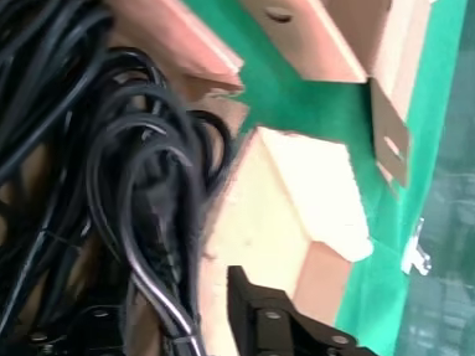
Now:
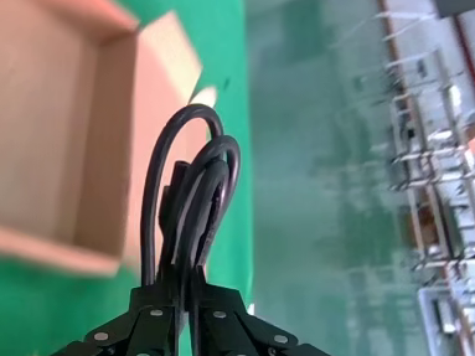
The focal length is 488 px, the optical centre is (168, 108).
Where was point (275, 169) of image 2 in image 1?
hidden
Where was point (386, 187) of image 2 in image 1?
out of view
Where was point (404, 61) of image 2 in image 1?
out of view
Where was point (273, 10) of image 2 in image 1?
out of view
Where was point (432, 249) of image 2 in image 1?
out of view
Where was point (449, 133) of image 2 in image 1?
out of view
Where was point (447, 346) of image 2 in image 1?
out of view
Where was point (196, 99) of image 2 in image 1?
out of view
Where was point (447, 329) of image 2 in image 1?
out of view
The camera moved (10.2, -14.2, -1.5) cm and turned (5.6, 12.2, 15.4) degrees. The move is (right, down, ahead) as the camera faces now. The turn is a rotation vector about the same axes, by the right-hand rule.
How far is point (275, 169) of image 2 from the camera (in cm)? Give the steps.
In image 1: hidden, so can't triangulate
Depth ≈ 278.4 cm
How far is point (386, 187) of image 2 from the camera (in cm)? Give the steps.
In image 1: out of view, so can't triangulate
Depth ≈ 427.7 cm
